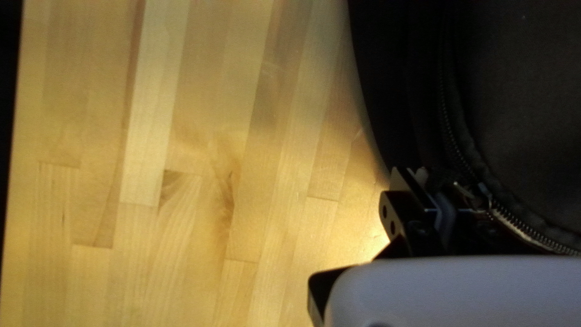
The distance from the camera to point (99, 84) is 8.9 inches.
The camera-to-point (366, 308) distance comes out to 2.8 inches.
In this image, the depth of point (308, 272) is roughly 10.9 inches.
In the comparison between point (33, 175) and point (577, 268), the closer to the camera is point (577, 268).
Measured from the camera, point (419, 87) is 9.5 inches away.
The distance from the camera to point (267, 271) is 10.6 inches.
